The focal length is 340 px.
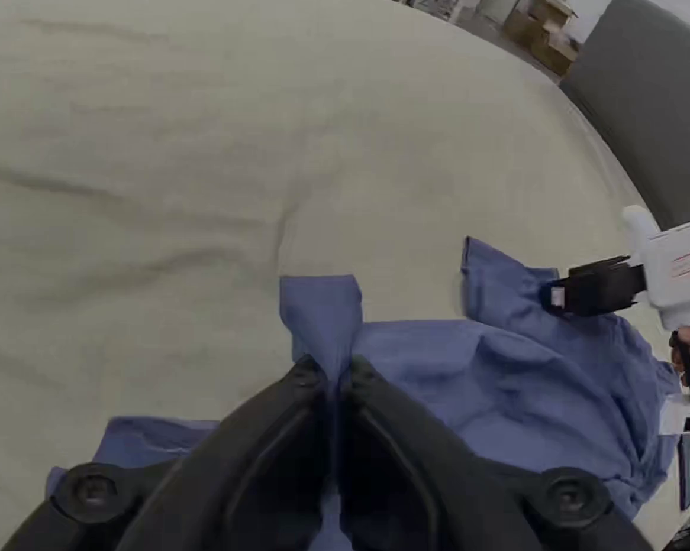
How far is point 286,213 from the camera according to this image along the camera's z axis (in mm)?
285

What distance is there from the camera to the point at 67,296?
18.4 centimetres

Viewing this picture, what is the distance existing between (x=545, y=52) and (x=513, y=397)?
18.181ft

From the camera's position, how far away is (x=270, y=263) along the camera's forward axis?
10.09 inches

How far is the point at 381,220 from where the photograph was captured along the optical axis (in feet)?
1.039

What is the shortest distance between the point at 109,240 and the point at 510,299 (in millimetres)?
364

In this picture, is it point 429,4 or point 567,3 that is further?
point 567,3

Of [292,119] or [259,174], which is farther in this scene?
[292,119]

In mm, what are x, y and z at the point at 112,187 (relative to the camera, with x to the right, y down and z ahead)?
(-198, -67, 234)

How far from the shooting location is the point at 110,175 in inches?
9.38

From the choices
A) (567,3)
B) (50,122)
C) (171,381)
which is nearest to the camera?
(171,381)

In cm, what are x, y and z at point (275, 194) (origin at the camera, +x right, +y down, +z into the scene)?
(-6.2, -7.2, 29.0)

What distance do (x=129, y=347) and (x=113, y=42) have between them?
43.9 centimetres

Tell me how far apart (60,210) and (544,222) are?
1.825 feet

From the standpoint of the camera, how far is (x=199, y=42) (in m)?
0.378

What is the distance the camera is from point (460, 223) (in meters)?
0.354

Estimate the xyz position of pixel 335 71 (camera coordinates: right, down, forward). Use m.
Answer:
(-0.012, -0.307, 0.443)

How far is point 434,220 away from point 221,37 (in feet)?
1.383

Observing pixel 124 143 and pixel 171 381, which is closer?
pixel 171 381

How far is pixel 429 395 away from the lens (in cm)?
19.9

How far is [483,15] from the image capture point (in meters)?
4.583

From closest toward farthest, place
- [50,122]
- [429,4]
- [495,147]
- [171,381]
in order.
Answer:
[171,381]
[50,122]
[495,147]
[429,4]

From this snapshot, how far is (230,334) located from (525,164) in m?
0.511
